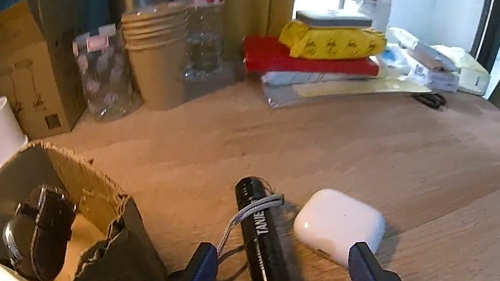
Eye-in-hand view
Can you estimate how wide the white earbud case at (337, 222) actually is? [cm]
5.2 centimetres.
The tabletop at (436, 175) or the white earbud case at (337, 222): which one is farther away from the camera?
The tabletop.
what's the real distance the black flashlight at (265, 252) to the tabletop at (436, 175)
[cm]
17.7 centimetres.
